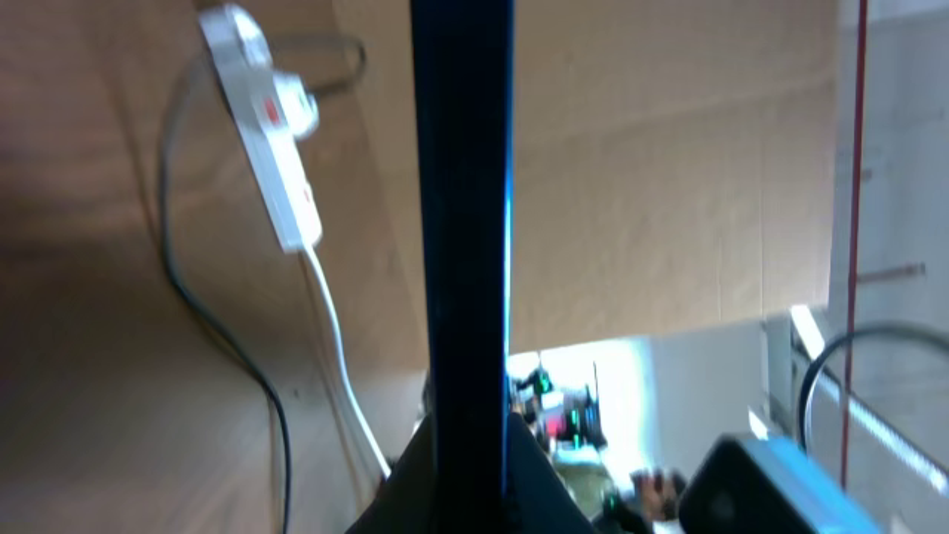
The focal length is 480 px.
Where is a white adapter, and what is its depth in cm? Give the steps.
Location: (275, 111)
Edge pixels: (241, 135), (316, 107)
Apparent size = √((316 − 241)² + (135 − 107)²) = 80 px
Actual size ≈ 6.9 cm
Depth = focal length × actual size / apparent size = 480 × 6.9 / 80 = 41.4 cm
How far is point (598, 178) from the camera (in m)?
0.859
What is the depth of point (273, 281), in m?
0.434
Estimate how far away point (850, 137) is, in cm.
282.4
